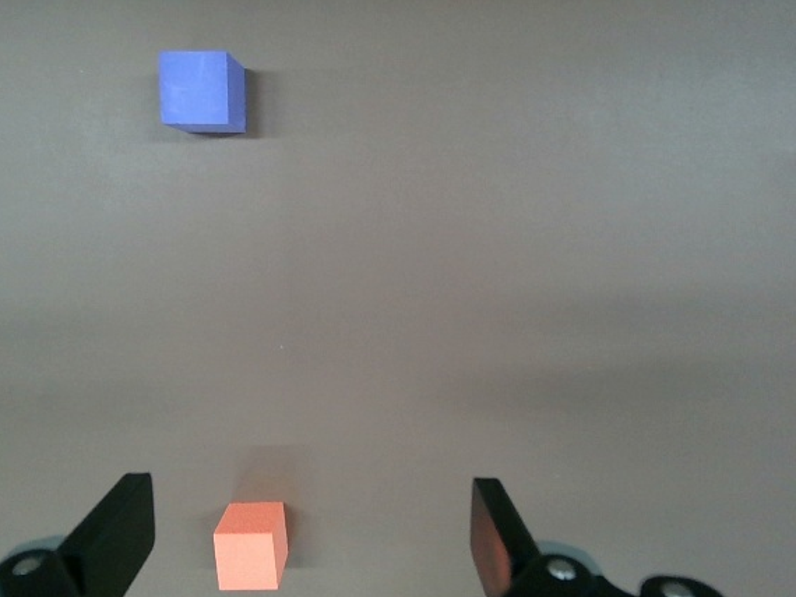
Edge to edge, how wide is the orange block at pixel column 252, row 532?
3.0 inches

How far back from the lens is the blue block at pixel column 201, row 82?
18.1 inches

